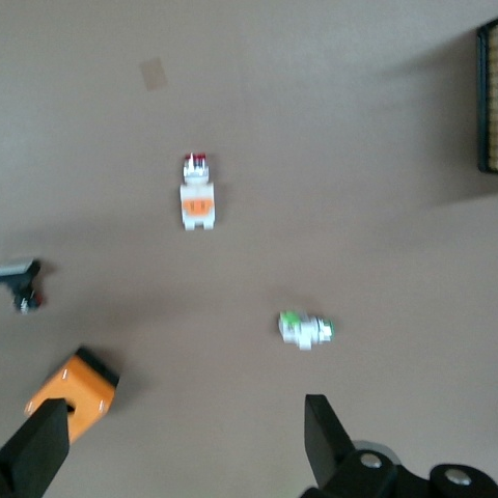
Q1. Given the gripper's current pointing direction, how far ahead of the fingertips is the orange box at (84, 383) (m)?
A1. 0.304 m

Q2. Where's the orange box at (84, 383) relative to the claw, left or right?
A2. left

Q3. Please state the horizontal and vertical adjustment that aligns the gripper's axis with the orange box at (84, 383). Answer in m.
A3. left: 0.145 m; down: 0.120 m

